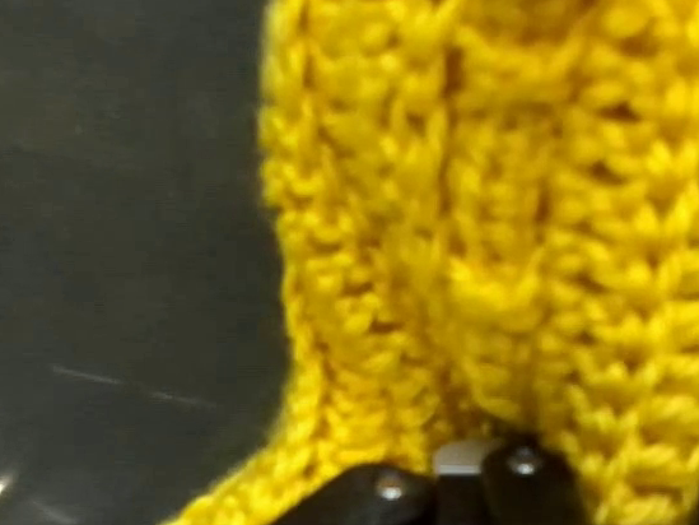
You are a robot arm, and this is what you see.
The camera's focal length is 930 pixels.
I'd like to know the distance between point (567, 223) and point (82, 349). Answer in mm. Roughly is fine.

106 millimeters

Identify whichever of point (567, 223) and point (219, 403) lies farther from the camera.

point (219, 403)

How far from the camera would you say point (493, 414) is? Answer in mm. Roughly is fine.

125 millimeters

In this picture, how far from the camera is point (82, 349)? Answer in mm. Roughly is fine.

182 millimeters

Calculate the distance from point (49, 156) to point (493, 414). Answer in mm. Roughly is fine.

95 millimeters

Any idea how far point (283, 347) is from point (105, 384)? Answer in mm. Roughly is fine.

36 millimeters

